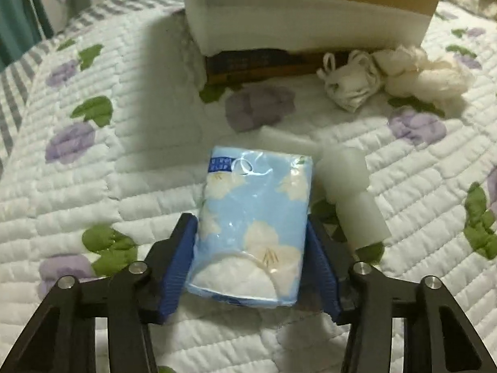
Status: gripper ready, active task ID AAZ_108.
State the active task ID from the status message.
AAZ_108

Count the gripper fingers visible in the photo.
Two fingers

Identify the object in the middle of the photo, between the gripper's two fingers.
It is a light blue packet with a pale flower print, which looks like a tissue pack.

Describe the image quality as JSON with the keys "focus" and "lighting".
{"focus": "slightly soft", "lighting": "indoor, somewhat dim"}

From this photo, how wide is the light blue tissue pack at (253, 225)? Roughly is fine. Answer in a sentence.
My estimate is 5 centimetres.

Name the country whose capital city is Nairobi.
Nairobi is the capital of Kenya.

